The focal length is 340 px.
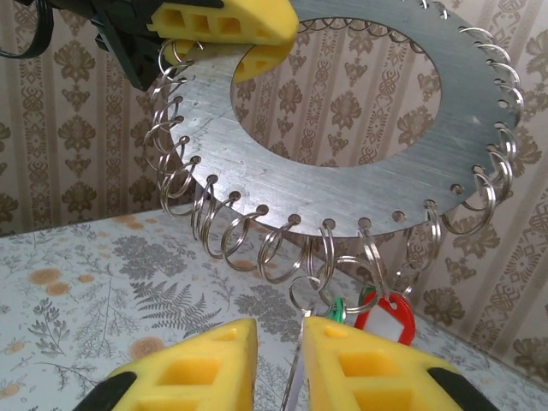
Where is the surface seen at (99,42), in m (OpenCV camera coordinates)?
(-0.094, -0.086, 0.175)

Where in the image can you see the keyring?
(342, 154)

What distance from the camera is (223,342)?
7.6 cm

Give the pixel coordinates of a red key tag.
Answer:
[390, 312]

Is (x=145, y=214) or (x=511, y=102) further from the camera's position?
(x=145, y=214)

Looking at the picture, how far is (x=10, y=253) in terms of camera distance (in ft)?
1.714

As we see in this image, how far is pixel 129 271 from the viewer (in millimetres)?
534

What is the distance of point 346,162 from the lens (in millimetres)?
659

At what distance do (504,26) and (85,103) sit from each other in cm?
72.1

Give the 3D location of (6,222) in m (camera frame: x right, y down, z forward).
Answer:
(-0.511, 0.032, 0.626)

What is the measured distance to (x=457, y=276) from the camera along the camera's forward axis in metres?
0.550

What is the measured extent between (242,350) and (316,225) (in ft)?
0.163

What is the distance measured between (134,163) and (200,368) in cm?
77.8

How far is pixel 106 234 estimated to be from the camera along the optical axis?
0.626 meters

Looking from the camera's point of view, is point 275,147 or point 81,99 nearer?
point 81,99

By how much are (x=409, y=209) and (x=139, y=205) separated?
0.810 meters

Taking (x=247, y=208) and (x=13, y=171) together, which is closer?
(x=247, y=208)

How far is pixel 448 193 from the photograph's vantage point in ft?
0.361

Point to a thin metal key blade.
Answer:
(295,385)

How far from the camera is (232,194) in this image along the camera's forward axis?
0.117 meters
